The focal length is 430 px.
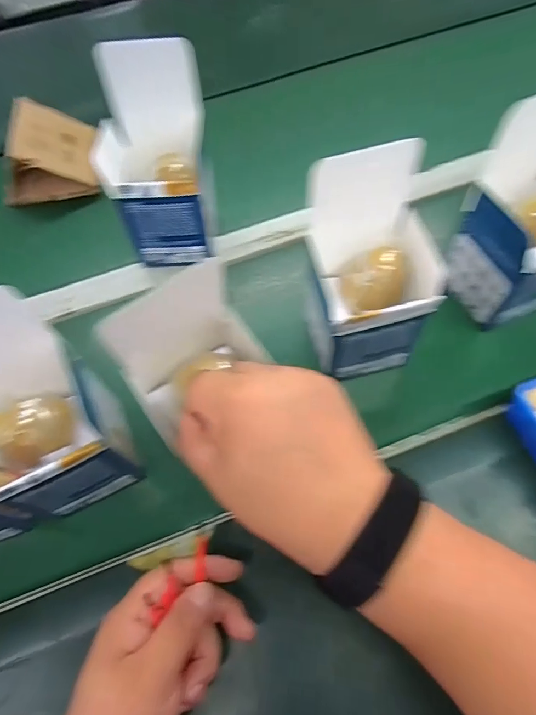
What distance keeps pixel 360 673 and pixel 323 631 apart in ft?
0.125

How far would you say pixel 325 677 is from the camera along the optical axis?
32.5 cm

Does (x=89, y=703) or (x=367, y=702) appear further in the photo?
(x=367, y=702)

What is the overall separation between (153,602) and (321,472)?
151mm

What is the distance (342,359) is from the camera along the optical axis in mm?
376

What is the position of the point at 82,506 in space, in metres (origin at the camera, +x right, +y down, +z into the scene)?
(-0.156, 0.125, 0.362)

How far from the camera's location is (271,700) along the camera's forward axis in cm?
31.2

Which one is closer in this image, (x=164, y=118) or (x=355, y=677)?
(x=355, y=677)

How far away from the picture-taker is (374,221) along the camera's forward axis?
34.8 centimetres

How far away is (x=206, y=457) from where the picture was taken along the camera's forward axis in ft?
0.758

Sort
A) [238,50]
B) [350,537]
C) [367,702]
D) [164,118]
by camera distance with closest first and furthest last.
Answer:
[350,537]
[367,702]
[164,118]
[238,50]

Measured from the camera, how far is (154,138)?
42.9 cm

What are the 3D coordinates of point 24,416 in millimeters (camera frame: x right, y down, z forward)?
(-171, 42, 303)

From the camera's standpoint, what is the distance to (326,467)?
0.210 meters

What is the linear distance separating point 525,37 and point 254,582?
92.3cm

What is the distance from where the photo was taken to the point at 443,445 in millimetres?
394

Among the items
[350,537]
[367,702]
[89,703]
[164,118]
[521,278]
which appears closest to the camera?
[350,537]

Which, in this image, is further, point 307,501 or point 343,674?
point 343,674

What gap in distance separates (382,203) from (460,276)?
138mm

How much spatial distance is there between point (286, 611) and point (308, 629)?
21 mm

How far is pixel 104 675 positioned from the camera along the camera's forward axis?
0.814ft

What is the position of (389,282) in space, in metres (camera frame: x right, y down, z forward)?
(0.100, -0.062, 0.352)

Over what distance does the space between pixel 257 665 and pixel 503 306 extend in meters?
0.366
